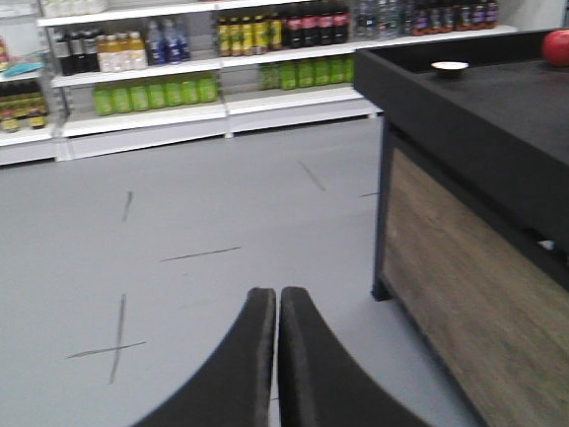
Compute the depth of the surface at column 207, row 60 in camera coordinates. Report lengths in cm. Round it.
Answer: In camera coordinates, the surface at column 207, row 60 has a depth of 280 centimetres.
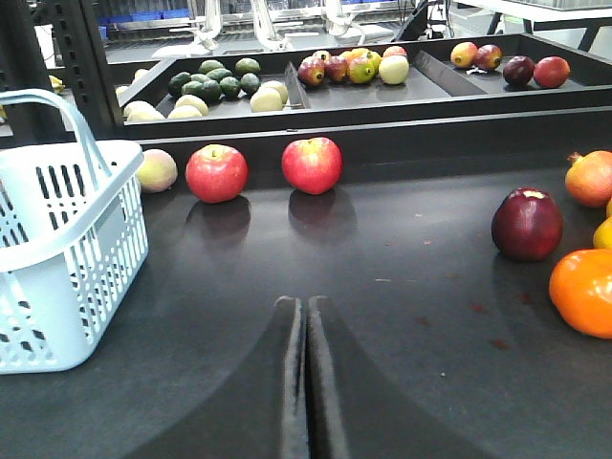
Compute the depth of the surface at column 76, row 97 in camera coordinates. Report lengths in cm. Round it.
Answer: In camera coordinates, the surface at column 76, row 97 has a depth of 85 centimetres.
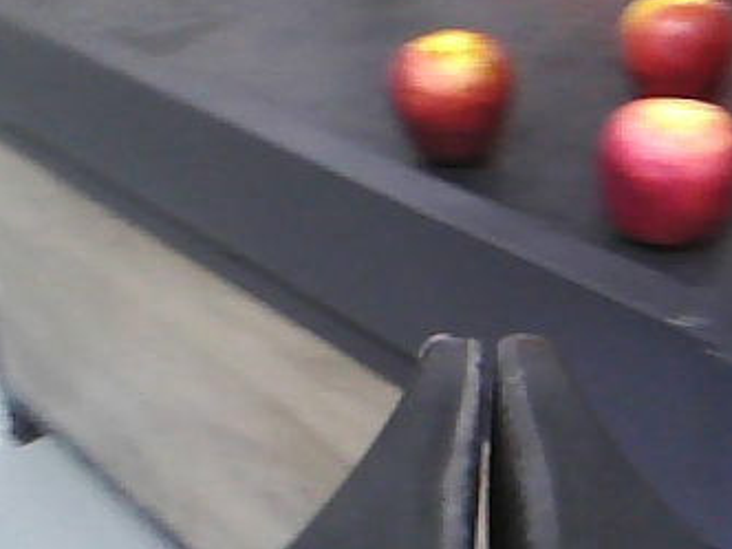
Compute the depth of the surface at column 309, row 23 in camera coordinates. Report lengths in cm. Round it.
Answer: In camera coordinates, the surface at column 309, row 23 has a depth of 93 centimetres.
